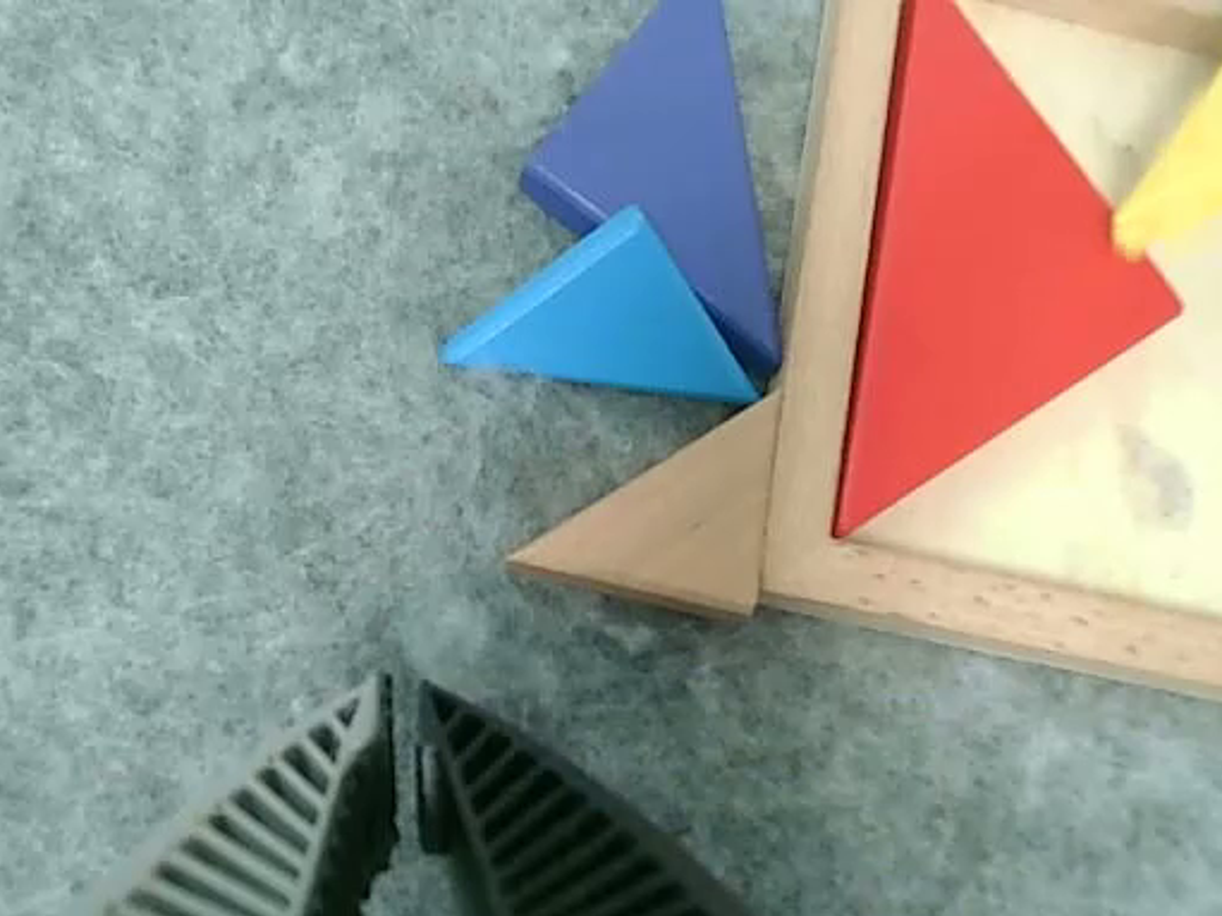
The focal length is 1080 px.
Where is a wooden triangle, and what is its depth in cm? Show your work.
Position in the image: (670, 534)
Edges: (641, 476), (727, 616)
Span in pixels = √((727 − 641)² + (616 − 476)²) = 164 px
Actual span ≈ 2.3 cm
Distance = focal length × actual span ÷ span in pixels = 1080 × 2.3 ÷ 164 = 15.1 cm
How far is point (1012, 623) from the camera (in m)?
0.153
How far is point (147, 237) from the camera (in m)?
0.155
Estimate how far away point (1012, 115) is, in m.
0.168
